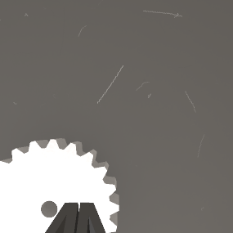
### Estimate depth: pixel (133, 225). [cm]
~13.3 centimetres

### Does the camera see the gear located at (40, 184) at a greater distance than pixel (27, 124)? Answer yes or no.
No

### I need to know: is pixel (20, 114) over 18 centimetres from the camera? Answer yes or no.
No

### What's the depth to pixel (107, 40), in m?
~0.137 metres

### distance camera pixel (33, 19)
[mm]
~138 millimetres

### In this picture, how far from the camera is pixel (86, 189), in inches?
~4.5 inches

